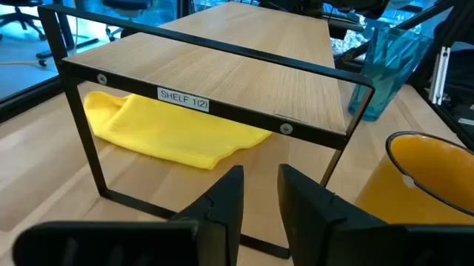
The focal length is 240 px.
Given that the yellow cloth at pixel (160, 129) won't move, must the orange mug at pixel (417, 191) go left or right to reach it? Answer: Left.
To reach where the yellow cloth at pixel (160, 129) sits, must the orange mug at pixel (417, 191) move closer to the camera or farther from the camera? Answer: Farther.
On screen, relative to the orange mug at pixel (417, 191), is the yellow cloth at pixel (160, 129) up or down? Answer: Up.
